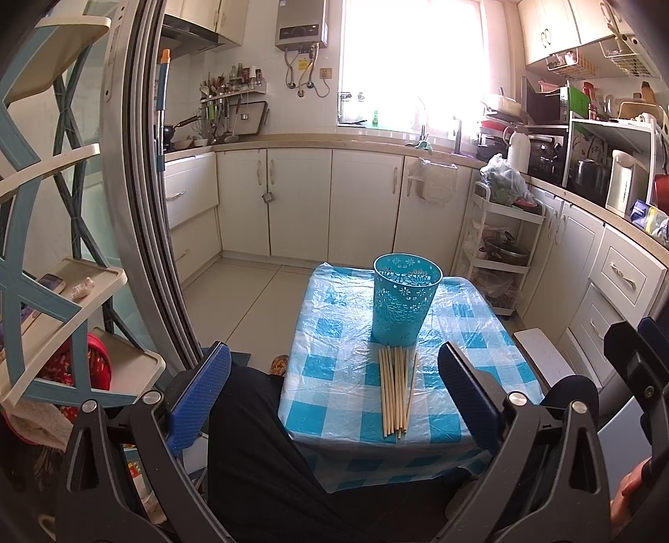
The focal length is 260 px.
Using depth, how far is the surface at (412, 371) from the surface at (390, 62) in inches? -> About 77.8 inches.
What's the 3D distance the surface at (248, 376) to the surface at (485, 133) in inches? -> The distance is about 70.5 inches.
Check whether the distance from the camera to the surface at (446, 457) is below 33 inches. -> yes
Depth reading at the surface at (412, 371) in inches? -> 17.6 inches, roughly.
